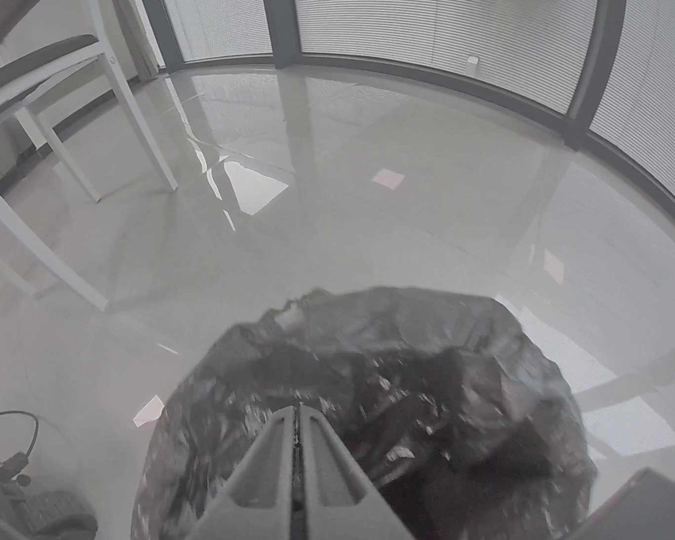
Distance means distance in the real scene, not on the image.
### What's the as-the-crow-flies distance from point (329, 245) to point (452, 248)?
approximately 0.227 m

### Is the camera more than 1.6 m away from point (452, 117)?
no

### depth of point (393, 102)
approximately 0.844 m

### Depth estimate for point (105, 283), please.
approximately 0.410 m

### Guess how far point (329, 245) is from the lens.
approximately 0.461 m

